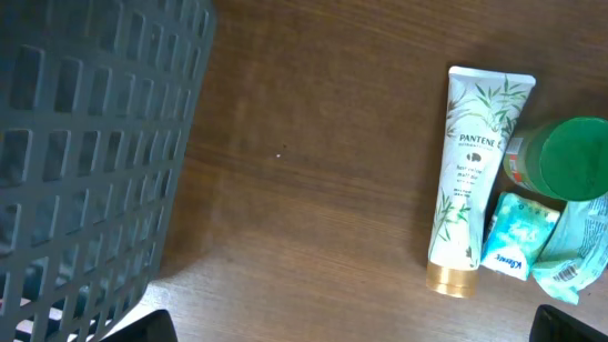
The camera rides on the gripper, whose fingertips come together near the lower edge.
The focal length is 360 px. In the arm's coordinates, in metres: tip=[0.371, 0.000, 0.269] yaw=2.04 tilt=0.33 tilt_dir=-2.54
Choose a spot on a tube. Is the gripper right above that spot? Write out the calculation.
Tube: pixel (489, 93)
Spot straight below the gripper: (367, 197)
Offset right in the picture ≈ 0.110 m
Offset up in the picture ≈ 0.100 m
Picture right, in the arm's axes = (cos(yaw), sin(yaw)) = (cos(2.04), sin(2.04)) = (-0.452, 0.892)
Picture up, in the arm's axes = (-sin(yaw), cos(yaw)) = (-0.892, -0.452)
Move = offset right × picture right + offset up × picture up = 0.110 × (-0.452, 0.892) + 0.100 × (-0.892, -0.452) = (-0.139, 0.053) m
Target = tip + move = (0.371, 0.000) + (-0.139, 0.053) = (0.232, 0.053) m
Distance to move = √((-0.139)² + 0.053²) = 0.149 m
Lined up (within 0.02 m)? 0.149 ≥ 0.02, so no
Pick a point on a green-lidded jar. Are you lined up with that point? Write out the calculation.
Green-lidded jar: pixel (566, 156)
Spot straight below the gripper: (367, 197)
Offset right in the picture ≈ 0.153 m
Offset up in the picture ≈ 0.046 m
Picture right, in the arm's axes = (cos(yaw), sin(yaw)) = (cos(2.04), sin(2.04)) = (-0.452, 0.892)
Picture up, in the arm's axes = (-sin(yaw), cos(yaw)) = (-0.892, -0.452)
Move = offset right × picture right + offset up × picture up = 0.153 × (-0.452, 0.892) + 0.046 × (-0.892, -0.452) = (-0.110, 0.116) m
Target = tip + move = (0.371, 0.000) + (-0.110, 0.116) = (0.261, 0.116) m
Distance to move = √((-0.110)² + 0.116²) = 0.160 m
Lined up (within 0.02 m)? 0.160 ≥ 0.02, so no
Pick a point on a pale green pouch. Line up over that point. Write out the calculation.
Pale green pouch: pixel (595, 222)
Spot straight below the gripper: (367, 197)
Offset right in the picture ≈ 0.210 m
Offset up in the picture ≈ -0.015 m
Picture right, in the arm's axes = (cos(yaw), sin(yaw)) = (cos(2.04), sin(2.04)) = (-0.452, 0.892)
Picture up, in the arm's axes = (-sin(yaw), cos(yaw)) = (-0.892, -0.452)
Move = offset right × picture right + offset up × picture up = 0.210 × (-0.452, 0.892) + (-0.015) × (-0.892, -0.452) = (-0.082, 0.194) m
Target = tip + move = (0.371, 0.000) + (-0.082, 0.194) = (0.289, 0.194) m
Distance to move = √((-0.082)² + 0.194²) = 0.211 m
Lined up before moving (within 0.02 m)? 0.211 ≥ 0.02, so no
